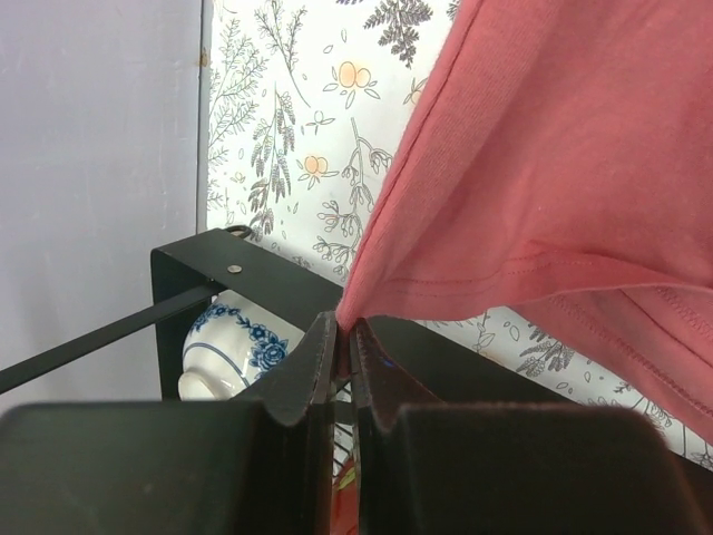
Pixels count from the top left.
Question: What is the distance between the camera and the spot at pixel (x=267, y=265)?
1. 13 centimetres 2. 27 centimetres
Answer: 2. 27 centimetres

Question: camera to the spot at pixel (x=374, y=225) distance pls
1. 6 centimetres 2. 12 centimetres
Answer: 2. 12 centimetres

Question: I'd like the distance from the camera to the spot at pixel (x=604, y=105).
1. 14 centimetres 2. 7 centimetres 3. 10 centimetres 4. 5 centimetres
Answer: 1. 14 centimetres

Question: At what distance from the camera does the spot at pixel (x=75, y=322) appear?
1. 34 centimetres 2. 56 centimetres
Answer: 1. 34 centimetres

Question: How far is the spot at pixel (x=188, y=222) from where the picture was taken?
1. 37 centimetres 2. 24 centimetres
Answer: 1. 37 centimetres

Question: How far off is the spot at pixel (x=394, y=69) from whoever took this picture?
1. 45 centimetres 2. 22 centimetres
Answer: 2. 22 centimetres

